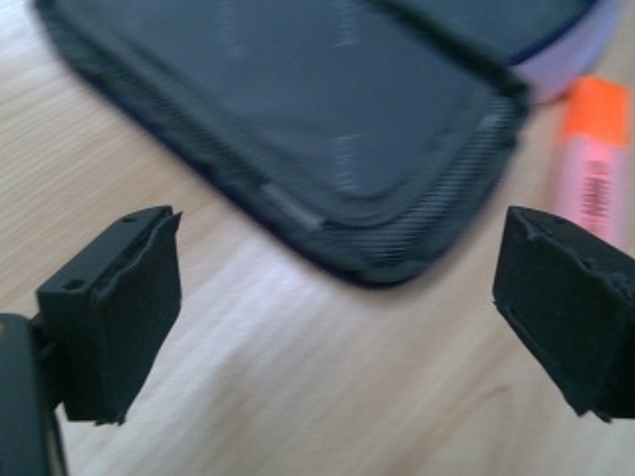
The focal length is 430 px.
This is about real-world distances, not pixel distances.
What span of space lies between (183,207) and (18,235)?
0.060 metres

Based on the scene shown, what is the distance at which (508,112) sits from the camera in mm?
161

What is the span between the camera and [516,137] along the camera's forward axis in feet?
0.525

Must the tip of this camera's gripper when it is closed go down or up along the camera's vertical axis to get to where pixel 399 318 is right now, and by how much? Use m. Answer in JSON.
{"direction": "down", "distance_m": 0.022}

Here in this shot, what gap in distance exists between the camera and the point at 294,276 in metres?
0.155

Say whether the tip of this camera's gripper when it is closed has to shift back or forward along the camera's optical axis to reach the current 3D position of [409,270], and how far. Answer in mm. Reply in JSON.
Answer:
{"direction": "forward", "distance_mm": 35}

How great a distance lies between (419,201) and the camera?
0.493ft

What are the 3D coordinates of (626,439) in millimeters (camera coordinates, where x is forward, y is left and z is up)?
(137, -98, -64)

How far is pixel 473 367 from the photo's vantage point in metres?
0.145

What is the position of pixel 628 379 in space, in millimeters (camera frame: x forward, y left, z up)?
(72, -51, -24)

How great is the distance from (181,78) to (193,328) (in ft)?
0.323

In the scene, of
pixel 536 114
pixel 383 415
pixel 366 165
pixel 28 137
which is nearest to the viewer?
pixel 383 415

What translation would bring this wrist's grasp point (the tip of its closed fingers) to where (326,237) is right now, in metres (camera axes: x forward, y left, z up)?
(0.039, 0.005, 0.007)

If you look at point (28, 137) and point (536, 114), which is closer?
point (28, 137)

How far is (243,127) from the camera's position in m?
0.163

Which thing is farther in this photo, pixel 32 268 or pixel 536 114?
pixel 536 114

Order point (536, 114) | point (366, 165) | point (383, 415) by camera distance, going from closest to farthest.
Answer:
point (383, 415), point (366, 165), point (536, 114)

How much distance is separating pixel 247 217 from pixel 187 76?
2.44 inches

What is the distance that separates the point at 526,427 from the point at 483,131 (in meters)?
0.102

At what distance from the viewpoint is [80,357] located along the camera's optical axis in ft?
0.231

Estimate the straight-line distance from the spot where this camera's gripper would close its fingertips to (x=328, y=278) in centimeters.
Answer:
4.4

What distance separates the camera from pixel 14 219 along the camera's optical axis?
0.158 metres

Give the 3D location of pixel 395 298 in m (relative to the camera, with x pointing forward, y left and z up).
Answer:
(0.154, -0.028, -0.022)

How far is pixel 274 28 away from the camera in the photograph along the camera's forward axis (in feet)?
0.575

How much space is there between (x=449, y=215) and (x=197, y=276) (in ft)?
0.299

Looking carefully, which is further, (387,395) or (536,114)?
(536,114)

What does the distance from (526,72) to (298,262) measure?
126mm
